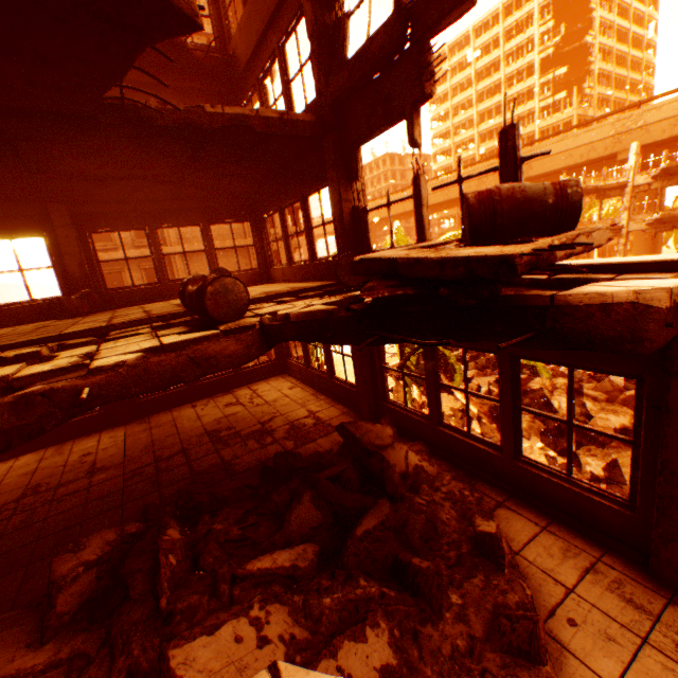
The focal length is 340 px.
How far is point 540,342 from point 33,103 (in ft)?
19.2

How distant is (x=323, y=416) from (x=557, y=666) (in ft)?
18.2

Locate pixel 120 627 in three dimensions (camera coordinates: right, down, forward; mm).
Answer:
(-1835, 2422, 2844)

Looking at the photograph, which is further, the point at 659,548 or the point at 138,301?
the point at 138,301

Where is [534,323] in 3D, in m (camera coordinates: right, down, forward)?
(1.47, -0.12, 2.55)

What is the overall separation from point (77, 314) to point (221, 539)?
22.5 feet

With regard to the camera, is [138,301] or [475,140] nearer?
[138,301]

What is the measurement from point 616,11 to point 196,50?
68.2 m

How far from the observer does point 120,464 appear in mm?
6988

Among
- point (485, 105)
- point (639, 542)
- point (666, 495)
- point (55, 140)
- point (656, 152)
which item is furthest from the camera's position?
point (485, 105)

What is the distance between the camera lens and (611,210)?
39531mm

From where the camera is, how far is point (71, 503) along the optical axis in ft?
19.4

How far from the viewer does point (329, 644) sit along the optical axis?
8.27 feet

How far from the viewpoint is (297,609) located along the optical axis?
278cm

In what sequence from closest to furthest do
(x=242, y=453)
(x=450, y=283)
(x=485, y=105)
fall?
(x=450, y=283) → (x=242, y=453) → (x=485, y=105)

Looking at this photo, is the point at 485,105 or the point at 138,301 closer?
the point at 138,301

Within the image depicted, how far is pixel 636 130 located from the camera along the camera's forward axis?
29359 mm

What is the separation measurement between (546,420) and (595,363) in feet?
52.3

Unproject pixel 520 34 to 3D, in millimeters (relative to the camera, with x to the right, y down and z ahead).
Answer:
(25809, -43265, 48156)

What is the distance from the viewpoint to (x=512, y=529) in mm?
4102

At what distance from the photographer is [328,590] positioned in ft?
9.87

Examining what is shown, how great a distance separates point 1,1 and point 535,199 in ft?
14.6

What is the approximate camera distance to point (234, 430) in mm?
7754
